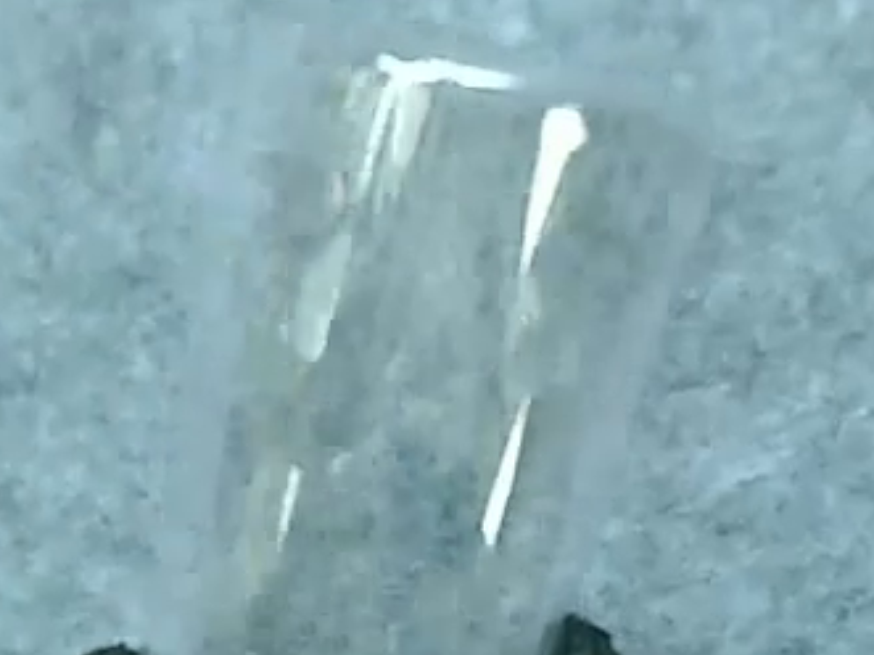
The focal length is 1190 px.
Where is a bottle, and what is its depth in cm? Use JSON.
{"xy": [468, 249], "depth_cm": 12.2}
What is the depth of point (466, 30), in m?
0.115
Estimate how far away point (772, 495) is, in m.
0.132
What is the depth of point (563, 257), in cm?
12.2
